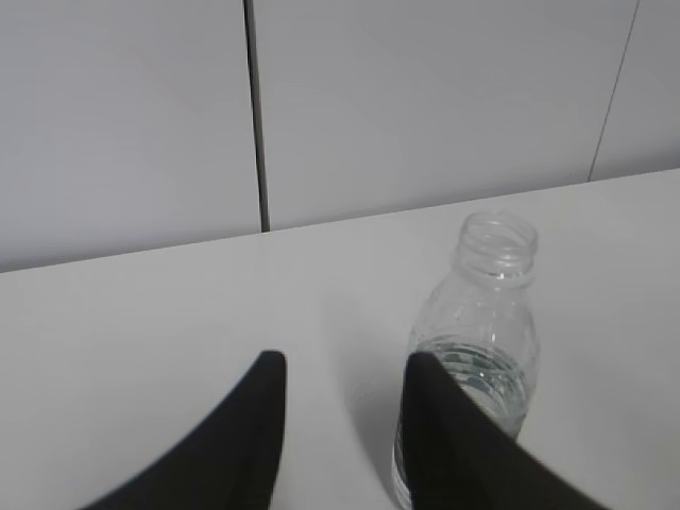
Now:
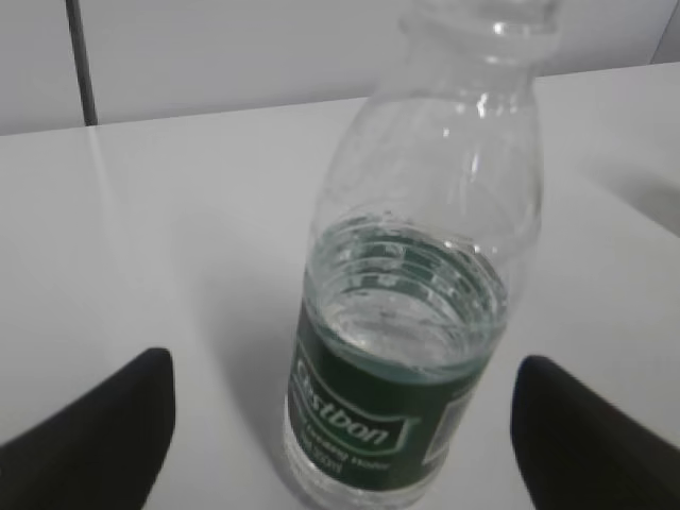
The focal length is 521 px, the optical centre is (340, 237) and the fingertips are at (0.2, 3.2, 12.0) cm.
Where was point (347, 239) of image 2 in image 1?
[433, 349]
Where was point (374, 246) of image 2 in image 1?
[452, 355]
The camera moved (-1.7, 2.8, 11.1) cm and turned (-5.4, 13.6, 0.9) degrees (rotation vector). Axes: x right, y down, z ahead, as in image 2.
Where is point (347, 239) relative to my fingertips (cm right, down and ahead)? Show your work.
Match in image 1: (433, 349)
Lens distortion: small
Corrected for the turn = (433, 349) rotated by (5.4, -13.6, -0.9) degrees = (309, 297)
Parallax in y = 297 - 239 = 58 px
Pixels from centre = 297 - 237 = 60 px
Depth = (focal length * move down - pixels from centre * move ahead) / parallax = (521 * 2.8 - 60 * 11.1) / 58 = (1458.8 - 666) / 58 = 792.8 / 58 = 13.7 cm
Right of the camera = (x - centre x) * depth / focal length = (347 - 340) * 13.7 / 521 = 0.2 cm
Down from the camera = (y - centre y) * depth / focal length = (239 - 237) * 13.7 / 521 = 0.1 cm
Offset = (right, down, depth) - fingertips = (0.2, 0.1, 13.7) - (0.2, 3.2, 12.0) = (0.0, -3.1, 1.7) cm
Would closing now pinch that exact spot? no
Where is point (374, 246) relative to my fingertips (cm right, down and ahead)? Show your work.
Match in image 1: (452, 355)
Lens distortion: small
Corrected for the turn = (452, 355) rotated by (5.4, -13.6, -0.9) degrees = (327, 301)
Parallax in y = 301 - 246 = 55 px
Pixels from centre = 301 - 237 = 64 px
Depth = (focal length * move down - pixels from centre * move ahead) / parallax = (521 * 2.8 - 64 * 11.1) / 55 = (1458.8 - 710.4) / 55 = 748.4 / 55 = 13.6 cm
Right of the camera = (x - centre x) * depth / focal length = (374 - 340) * 13.6 / 521 = 0.9 cm
Down from the camera = (y - centre y) * depth / focal length = (246 - 237) * 13.6 / 521 = 0.2 cm
Offset = (right, down, depth) - fingertips = (0.9, 0.2, 13.6) - (0.2, 3.2, 12.0) = (0.7, -3.0, 1.6) cm
Would closing now pinch that exact spot? no
